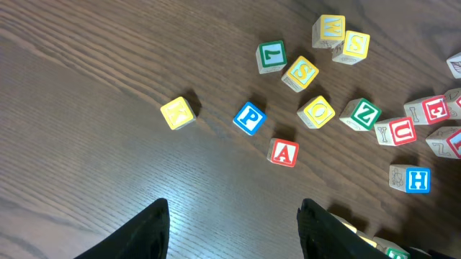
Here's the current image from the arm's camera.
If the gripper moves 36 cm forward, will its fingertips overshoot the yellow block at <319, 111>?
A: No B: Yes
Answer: B
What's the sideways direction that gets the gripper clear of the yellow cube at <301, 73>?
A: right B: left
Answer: B
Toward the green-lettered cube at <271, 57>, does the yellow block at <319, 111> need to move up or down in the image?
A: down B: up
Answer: B
